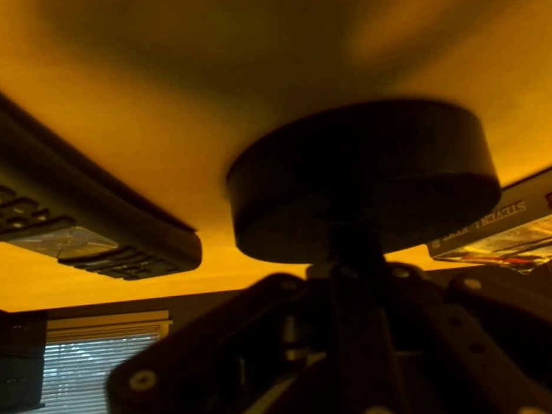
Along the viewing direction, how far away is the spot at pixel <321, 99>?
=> 14.9 centimeters
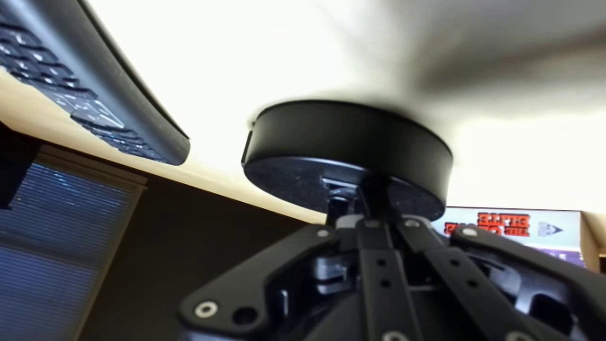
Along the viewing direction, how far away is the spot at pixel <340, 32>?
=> 11.4 centimeters
